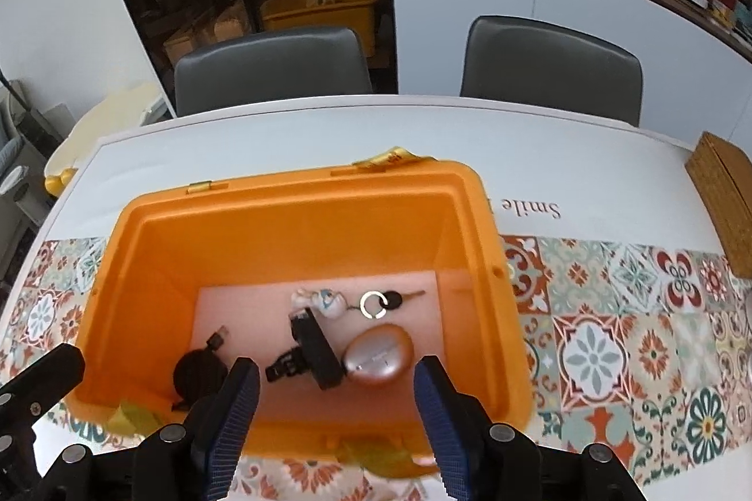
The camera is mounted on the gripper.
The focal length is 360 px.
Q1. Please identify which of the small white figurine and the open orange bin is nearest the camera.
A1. Checking the small white figurine against the open orange bin, the one with less depth is the open orange bin.

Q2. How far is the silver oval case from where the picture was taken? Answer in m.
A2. Along the camera's viewing axis, the silver oval case is 0.285m out.

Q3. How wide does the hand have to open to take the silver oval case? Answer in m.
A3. The estimated width of the silver oval case is 0.060m.

